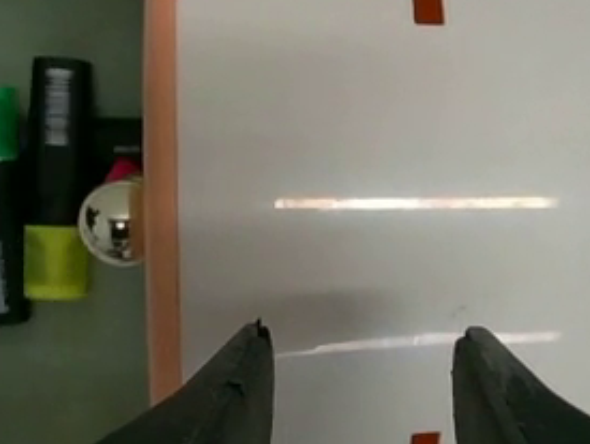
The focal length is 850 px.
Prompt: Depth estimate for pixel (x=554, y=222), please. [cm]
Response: 18.8 centimeters

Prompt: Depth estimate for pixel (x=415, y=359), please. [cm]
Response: 18.8 centimeters

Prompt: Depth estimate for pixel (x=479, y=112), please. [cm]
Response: 18.7 centimeters

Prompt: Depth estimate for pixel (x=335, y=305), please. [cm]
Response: 18.4 centimeters

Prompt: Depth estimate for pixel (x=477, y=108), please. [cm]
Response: 18.7 centimeters

